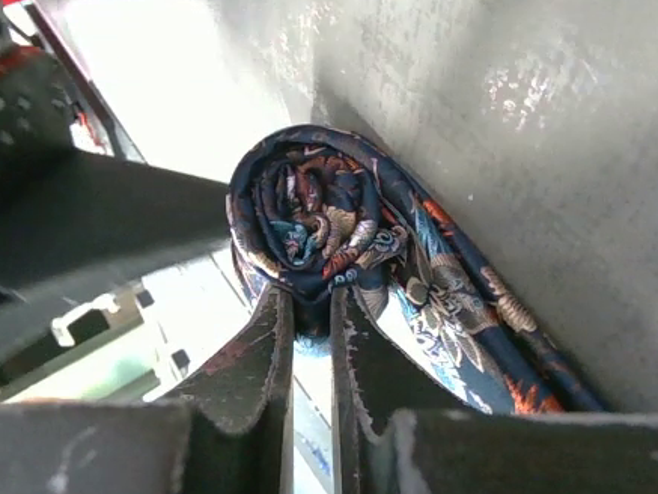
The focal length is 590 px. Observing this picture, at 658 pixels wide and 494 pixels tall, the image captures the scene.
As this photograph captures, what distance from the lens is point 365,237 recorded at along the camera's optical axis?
131 millimetres

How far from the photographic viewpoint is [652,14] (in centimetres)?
7.1

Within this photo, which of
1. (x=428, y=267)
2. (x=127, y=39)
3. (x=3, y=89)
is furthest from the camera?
(x=127, y=39)

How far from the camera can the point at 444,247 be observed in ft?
0.41

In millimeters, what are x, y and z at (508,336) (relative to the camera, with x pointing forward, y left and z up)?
(120, -36, -18)

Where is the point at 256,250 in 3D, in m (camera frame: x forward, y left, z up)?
(0.138, 0.017, -0.001)

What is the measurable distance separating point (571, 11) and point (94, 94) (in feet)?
1.60

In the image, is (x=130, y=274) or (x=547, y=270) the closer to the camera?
(x=547, y=270)

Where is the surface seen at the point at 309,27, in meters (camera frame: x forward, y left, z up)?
(0.143, 0.005, 0.054)

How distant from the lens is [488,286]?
0.12m

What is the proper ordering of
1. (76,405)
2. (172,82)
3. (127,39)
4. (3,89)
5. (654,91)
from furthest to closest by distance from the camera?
(127,39) > (172,82) > (3,89) > (654,91) > (76,405)

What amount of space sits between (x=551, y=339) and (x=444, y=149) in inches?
1.77

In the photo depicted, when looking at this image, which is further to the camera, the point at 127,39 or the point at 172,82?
the point at 127,39

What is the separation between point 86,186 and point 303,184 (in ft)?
0.26

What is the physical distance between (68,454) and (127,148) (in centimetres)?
48.4

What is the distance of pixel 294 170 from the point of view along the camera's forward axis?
146mm

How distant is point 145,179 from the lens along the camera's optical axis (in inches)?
7.27

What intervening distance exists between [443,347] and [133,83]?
0.941ft

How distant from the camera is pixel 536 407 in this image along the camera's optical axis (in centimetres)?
11.3

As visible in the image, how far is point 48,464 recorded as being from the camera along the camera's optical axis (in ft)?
0.11

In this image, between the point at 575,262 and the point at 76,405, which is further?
the point at 575,262

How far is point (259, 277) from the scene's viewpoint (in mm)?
135

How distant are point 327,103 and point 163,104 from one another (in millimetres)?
184
